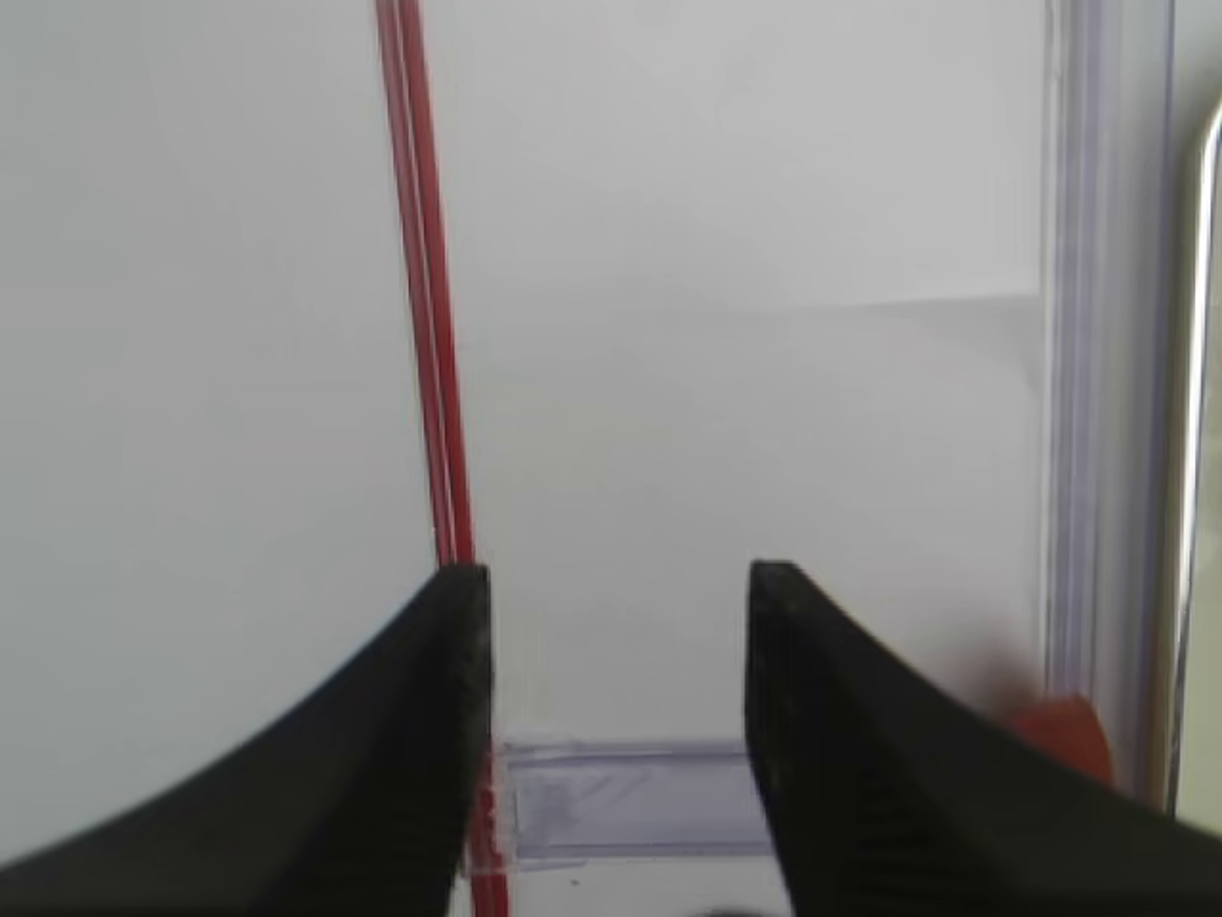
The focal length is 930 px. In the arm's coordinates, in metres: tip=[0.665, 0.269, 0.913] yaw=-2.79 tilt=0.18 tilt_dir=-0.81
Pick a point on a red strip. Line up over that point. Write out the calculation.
Red strip: at (401, 33)
Where the gripper would land: (648, 417)
Offset right in the image ~ -0.062 m
Offset up in the image ~ 0.097 m
Image right, in the arm's axes = (cos(yaw), sin(yaw)) = (cos(-2.79), sin(-2.79)) = (-0.939, -0.344)
Image up, in the arm's axes = (-sin(yaw), cos(yaw)) = (0.344, -0.939)
Move = offset right * image right + offset up * image up = -0.062 * (-0.939, -0.344) + 0.097 * (0.344, -0.939) = (0.092, -0.070) m
Goal = tip + move = (0.665, 0.269) + (0.092, -0.070) = (0.757, 0.199) m
Length of the move = sqrt(0.092**2 + (-0.070)**2) = 0.116 m
Lined up before the move (within 0.02 m)? 0.116 >= 0.02, so no
